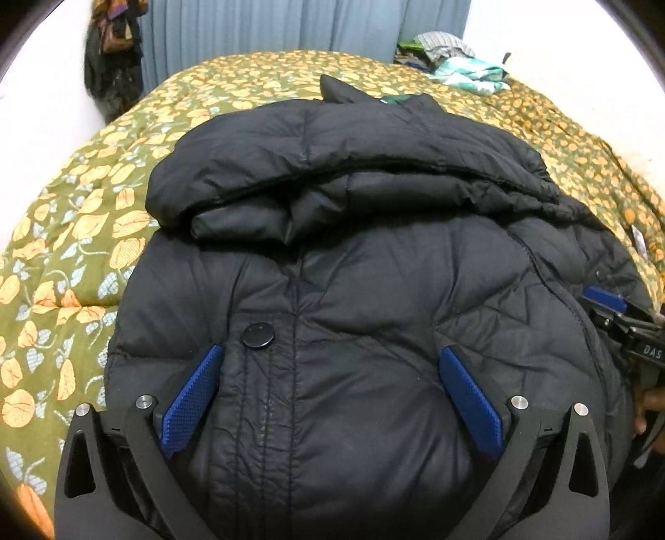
Tell me if the point at x=463, y=145 is farther away than the point at x=254, y=420. Write 1 for yes and 0 for no.
Answer: 1
In this image, is the point at x=434, y=442 over 20 centimetres away from the camera? Write 1 for yes and 0 for no.
Answer: 0
So how far away from us is the point at x=119, y=197 in this picture, in cm? Roughly is fine. Tell me briefly.
Answer: The point at x=119, y=197 appears at a camera distance of 19 centimetres.
Not the pixel distance, the real one: how far is the point at x=254, y=420 from the point at x=355, y=189, in cm? Roughly is fine. Tell me briefly.
Answer: Measured in 3D, the distance from the point at x=254, y=420 to the point at x=355, y=189 is 11 centimetres.
Is the point at x=338, y=319 more distant from the camera than 30 centimetres? Write 1 for yes and 0 for no.
Answer: 0
